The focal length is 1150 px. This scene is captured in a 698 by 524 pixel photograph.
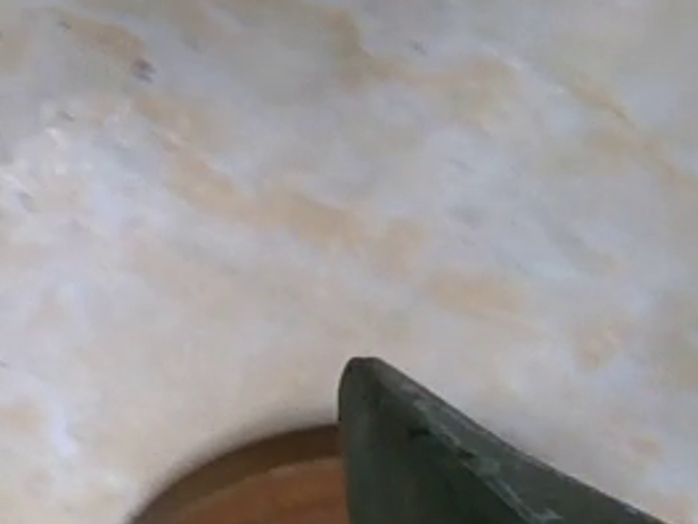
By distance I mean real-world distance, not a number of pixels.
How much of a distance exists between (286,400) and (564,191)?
65 mm

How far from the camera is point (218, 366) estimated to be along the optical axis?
0.730 feet

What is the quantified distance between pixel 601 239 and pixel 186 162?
0.255 ft

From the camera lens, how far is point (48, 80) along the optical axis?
0.619 ft

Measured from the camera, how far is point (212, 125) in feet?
0.650

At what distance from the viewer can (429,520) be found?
0.114 m

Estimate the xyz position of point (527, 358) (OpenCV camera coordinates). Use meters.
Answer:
(0.033, 0.018, 0.233)

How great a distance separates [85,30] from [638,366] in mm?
126

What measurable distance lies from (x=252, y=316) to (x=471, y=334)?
42mm

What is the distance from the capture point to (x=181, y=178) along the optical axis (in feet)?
0.663

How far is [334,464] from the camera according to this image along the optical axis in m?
0.229

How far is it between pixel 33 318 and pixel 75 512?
48 mm

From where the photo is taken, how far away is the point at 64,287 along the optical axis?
20.9 centimetres

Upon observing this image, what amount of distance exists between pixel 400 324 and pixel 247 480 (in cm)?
4.3

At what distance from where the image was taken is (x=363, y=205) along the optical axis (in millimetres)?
211

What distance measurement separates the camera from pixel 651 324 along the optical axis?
23.3 cm

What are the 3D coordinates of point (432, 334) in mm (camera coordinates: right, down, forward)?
(15, 14, 227)

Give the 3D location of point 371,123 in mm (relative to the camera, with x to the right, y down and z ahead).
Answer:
(3, -24, 203)
